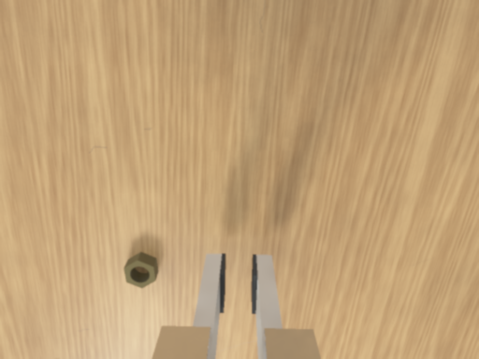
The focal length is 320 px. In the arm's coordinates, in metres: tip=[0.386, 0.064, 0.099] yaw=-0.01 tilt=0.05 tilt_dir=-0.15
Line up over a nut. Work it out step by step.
Nut: pixel (139, 276)
Spot straight below the gripper: (237, 253)
Gap right in the image: about -0.055 m
Gap up in the image: about -0.013 m
Image right, in the arm's axes = (cos(yaw), sin(yaw)) = (cos(-0.01), sin(-0.01)) = (1.000, -0.010)
Image up, in the arm's axes = (-sin(yaw), cos(yaw)) = (0.010, 1.000)
Move = gap right * image right + gap up * image up = -0.055 * (1.000, -0.010) + (-0.013) * (0.010, 1.000) = (-0.055, -0.012) m
Goal = tip + move = (0.386, 0.064) + (-0.055, -0.012) = (0.331, 0.052) m
Distance to move = sqrt((-0.055)^2 + (-0.012)^2) = 0.056 m
Lined up already (within 0.02 m)? 0.056 >= 0.02, so no
